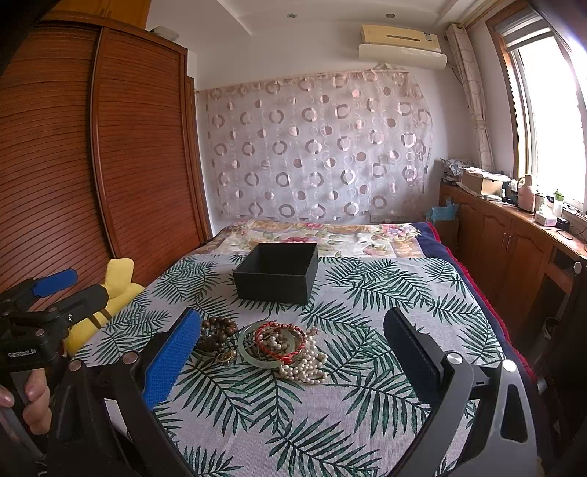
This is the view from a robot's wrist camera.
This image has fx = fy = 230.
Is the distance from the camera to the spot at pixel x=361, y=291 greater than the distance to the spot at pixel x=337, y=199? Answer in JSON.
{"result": false}
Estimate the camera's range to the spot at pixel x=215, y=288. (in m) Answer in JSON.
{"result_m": 0.44}
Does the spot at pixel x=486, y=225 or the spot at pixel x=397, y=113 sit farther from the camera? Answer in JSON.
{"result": "spot at pixel x=397, y=113"}
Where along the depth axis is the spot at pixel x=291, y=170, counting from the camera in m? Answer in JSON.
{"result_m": 2.13}
